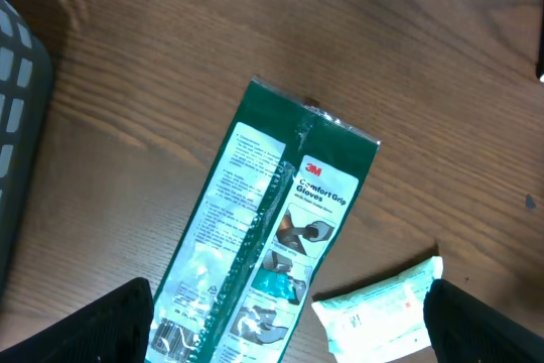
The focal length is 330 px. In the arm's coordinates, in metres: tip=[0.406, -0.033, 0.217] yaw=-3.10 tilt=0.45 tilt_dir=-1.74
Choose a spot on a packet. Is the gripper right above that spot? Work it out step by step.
Packet: pixel (289, 170)
Where the gripper would land: (262, 213)
Error right in the image ≈ 0.025 m
Error up in the image ≈ 0.040 m
Image right, in the arm's axes = (cos(yaw), sin(yaw)) = (cos(-3.10), sin(-3.10)) = (-0.999, -0.042)
Image up, in the arm's axes = (-sin(yaw), cos(yaw)) = (0.042, -0.999)
Move = error right * image right + error up * image up = 0.025 * (-0.999, -0.042) + 0.040 * (0.042, -0.999) = (-0.023, -0.041) m
Target = tip + move = (0.406, -0.033) + (-0.023, -0.041) = (0.383, -0.074) m
Distance to move = sqrt((-0.023)^2 + (-0.041)^2) = 0.047 m
Lined up (within 0.02 m)? 0.047 >= 0.02, so no
